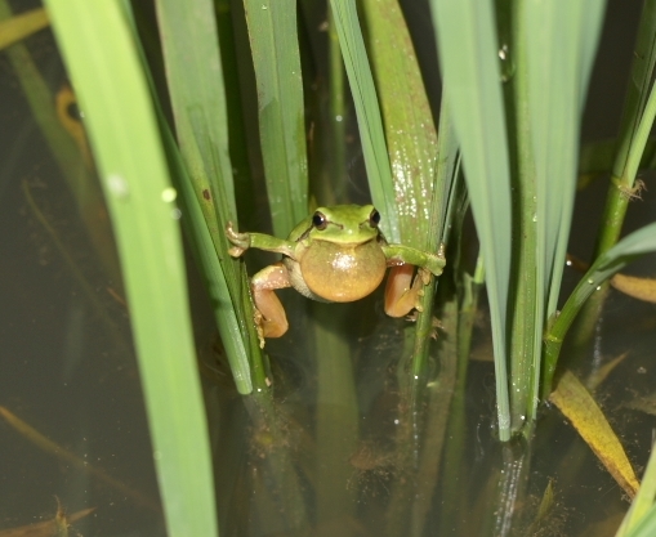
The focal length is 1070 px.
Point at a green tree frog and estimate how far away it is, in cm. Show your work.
Location: (334, 264)
Edge pixels: (233, 256), (442, 259)
Span in pixels = sqrt((442 - 233)**2 + (259 - 256)**2) = 209 px
Real span ~ 3.3 cm
Depth = focal length * real span / span in pixels = 1070 * 3.3 / 209 = 16.9 cm
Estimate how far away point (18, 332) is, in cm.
18.9
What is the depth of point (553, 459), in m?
0.18
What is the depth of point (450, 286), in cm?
19.2
